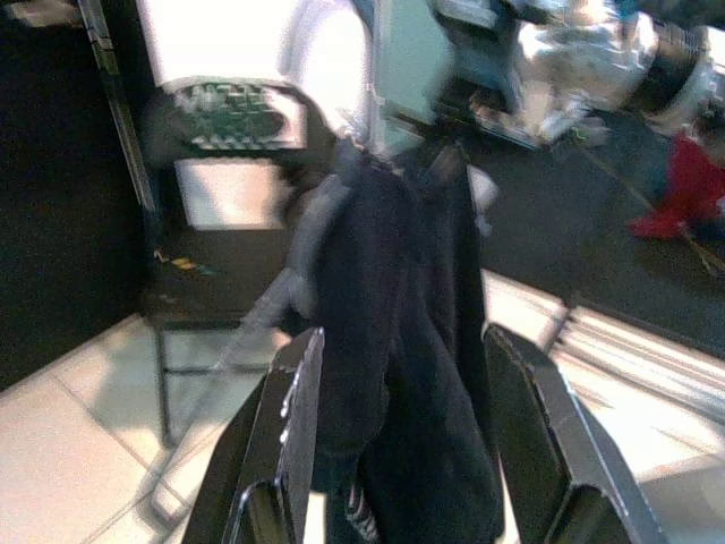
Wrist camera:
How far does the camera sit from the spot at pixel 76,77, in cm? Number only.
88.6
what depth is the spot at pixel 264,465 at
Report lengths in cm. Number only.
6.9
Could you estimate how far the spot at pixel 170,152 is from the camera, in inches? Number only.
35.1
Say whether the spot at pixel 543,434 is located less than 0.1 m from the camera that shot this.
yes
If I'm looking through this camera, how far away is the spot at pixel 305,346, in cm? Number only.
9.9
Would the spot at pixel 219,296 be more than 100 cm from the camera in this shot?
no
